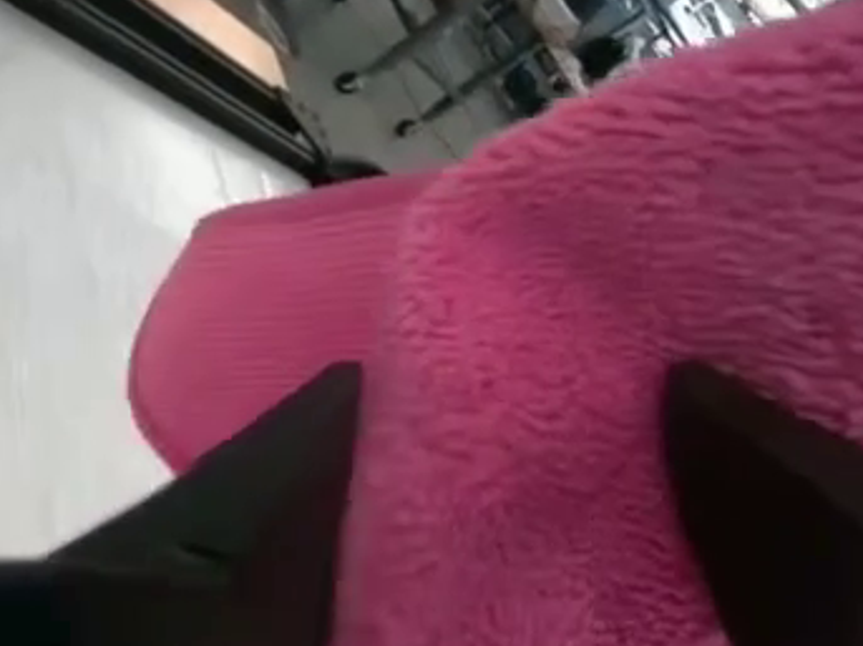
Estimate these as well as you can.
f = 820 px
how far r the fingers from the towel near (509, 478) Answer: 14 millimetres
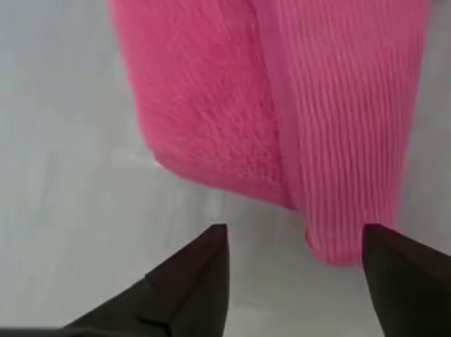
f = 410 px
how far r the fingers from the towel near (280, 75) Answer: 56 millimetres
